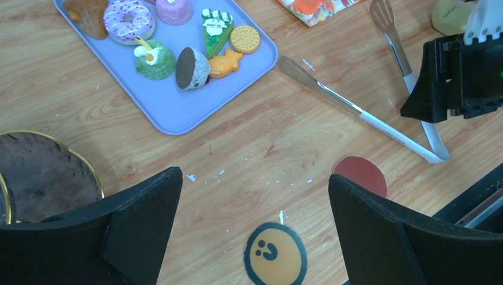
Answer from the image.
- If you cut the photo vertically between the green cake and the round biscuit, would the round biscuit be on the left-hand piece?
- No
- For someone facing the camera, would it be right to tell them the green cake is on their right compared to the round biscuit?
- Yes
